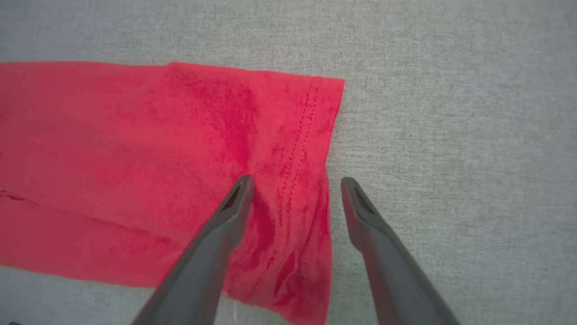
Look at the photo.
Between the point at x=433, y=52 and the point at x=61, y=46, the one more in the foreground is the point at x=433, y=52.
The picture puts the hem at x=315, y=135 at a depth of 4.6 inches.
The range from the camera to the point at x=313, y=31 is 5.1 inches.
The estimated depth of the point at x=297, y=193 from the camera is 4.5 inches.
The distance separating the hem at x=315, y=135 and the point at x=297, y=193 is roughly 1.2 inches.
